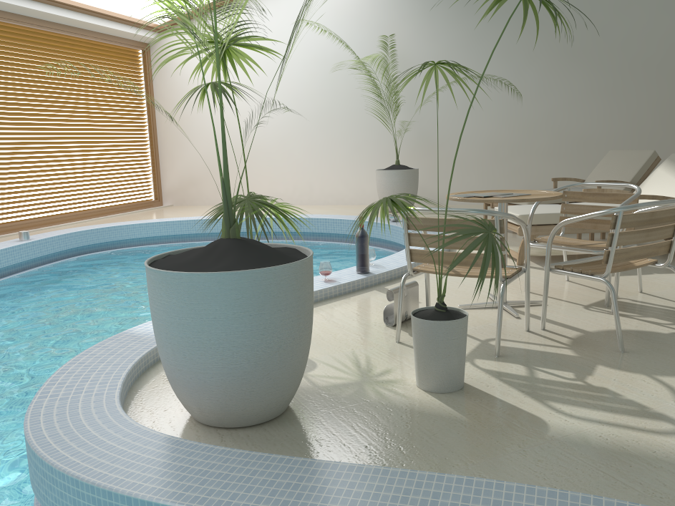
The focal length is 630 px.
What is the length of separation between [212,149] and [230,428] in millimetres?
9776

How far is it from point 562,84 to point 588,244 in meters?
6.25

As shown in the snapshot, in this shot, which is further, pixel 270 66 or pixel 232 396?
pixel 270 66

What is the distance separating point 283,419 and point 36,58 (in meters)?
8.95

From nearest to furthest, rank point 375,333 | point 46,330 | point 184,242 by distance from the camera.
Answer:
point 375,333, point 46,330, point 184,242

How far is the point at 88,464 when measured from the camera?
80.2 inches

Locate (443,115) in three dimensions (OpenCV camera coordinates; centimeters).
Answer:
(171, -222, 1027)

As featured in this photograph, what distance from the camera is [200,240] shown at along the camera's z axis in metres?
9.16

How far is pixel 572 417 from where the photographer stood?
2.45m

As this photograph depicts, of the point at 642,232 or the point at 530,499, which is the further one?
the point at 642,232

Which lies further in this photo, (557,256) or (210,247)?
(557,256)

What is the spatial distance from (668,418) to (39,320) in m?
4.55

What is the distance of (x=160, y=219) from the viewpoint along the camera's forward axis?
9.14m

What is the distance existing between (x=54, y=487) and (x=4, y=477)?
772mm

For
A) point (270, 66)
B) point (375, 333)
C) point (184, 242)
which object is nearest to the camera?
point (375, 333)

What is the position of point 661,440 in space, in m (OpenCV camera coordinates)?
(1.14, 0.66, 2.25)

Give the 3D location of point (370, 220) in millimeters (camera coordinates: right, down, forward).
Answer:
(141, -138, 2722)

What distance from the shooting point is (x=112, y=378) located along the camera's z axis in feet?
9.19

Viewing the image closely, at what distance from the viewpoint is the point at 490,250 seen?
2.35 meters

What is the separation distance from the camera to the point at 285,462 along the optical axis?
2.01 meters

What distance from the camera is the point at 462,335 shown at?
2.69 metres

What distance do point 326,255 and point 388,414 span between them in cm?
519

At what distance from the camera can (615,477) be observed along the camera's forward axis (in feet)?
6.60
